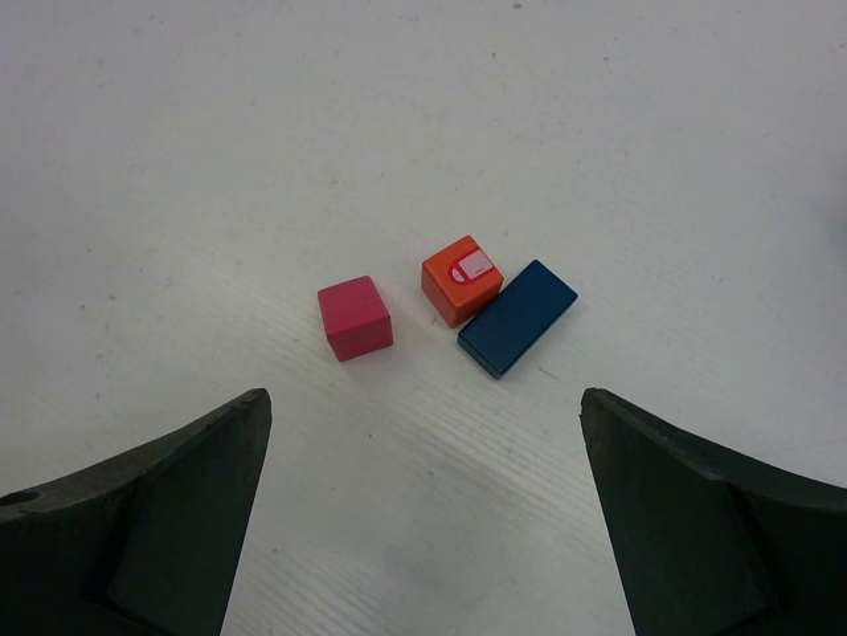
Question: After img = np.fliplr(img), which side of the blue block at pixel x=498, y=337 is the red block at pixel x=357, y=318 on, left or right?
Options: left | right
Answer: right

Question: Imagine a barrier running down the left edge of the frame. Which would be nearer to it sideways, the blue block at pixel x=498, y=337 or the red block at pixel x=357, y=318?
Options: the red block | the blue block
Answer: the red block

